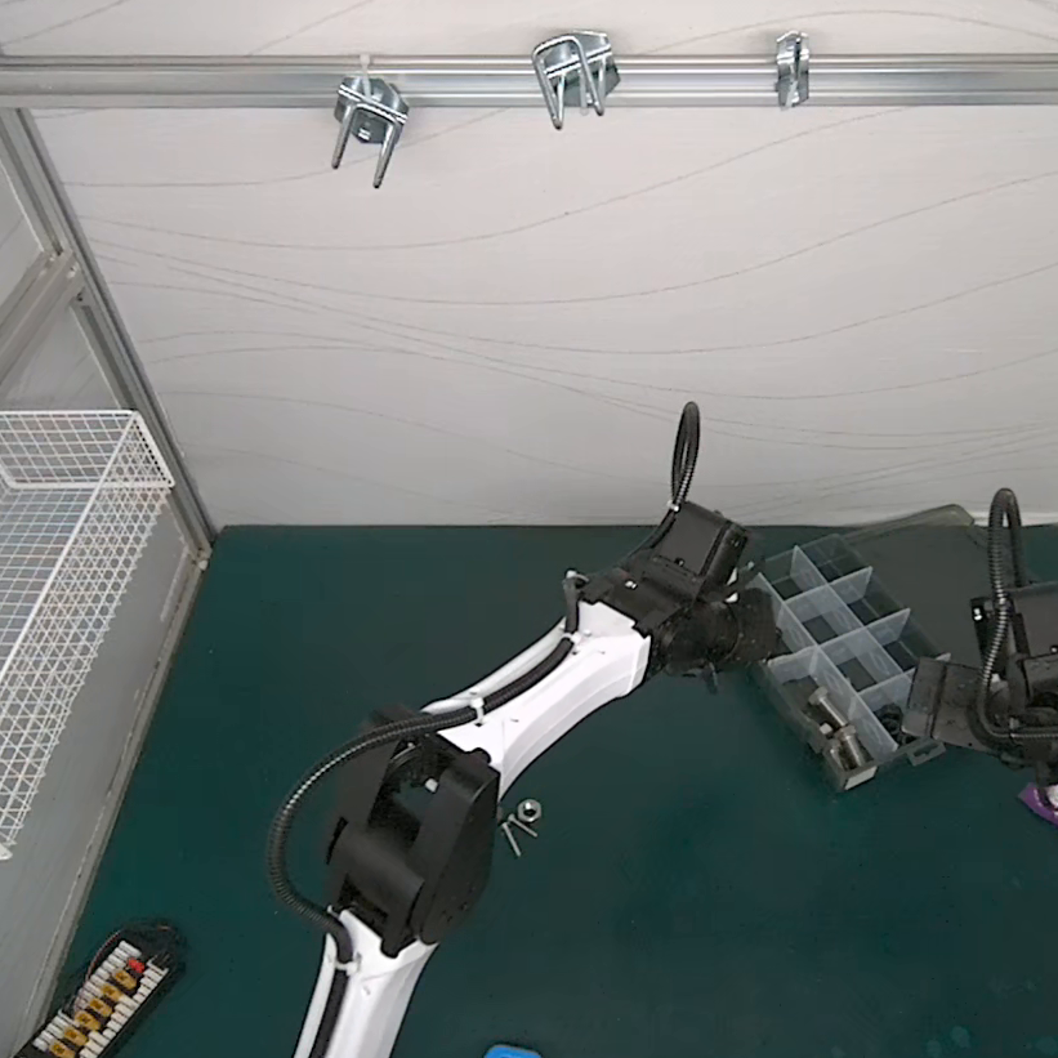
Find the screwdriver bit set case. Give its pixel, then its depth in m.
(134, 963), 0.862 m
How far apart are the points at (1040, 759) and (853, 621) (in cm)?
49.2
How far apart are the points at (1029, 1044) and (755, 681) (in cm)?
44.4
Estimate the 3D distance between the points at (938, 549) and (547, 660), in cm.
77.1
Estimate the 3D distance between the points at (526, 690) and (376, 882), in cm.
14.9
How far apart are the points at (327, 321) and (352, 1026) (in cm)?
74.8
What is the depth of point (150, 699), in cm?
113.3
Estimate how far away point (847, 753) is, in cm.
101.9
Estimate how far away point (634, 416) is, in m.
1.15
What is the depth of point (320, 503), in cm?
124.6
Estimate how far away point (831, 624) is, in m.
1.14
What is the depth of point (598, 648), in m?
0.66
